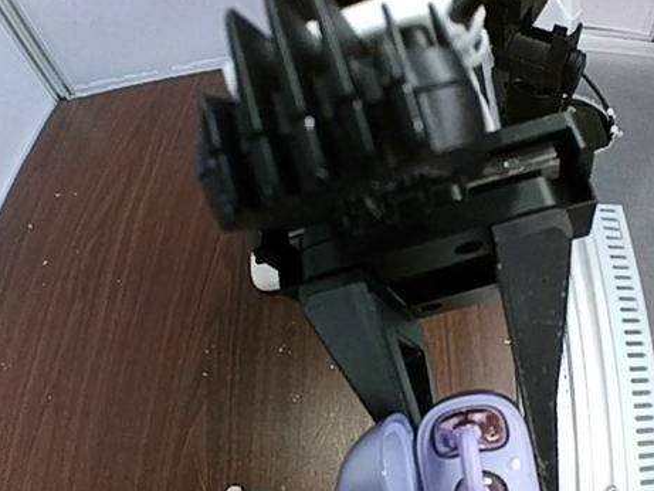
Find the difference in distance from the camera, the surface at (48, 156) versus the surface at (288, 328).
(1) 0.237 metres (2) 0.167 metres (3) 0.118 metres
Answer: 1
what is distance of the surface at (4, 362) to the camera
(1) 0.133 metres (2) 0.476 metres (3) 0.898 metres (4) 0.252 metres
Answer: 2
Is the surface at (599, 457) set back farther from the camera than the surface at (212, 80)?
(1) No (2) Yes
Answer: 1
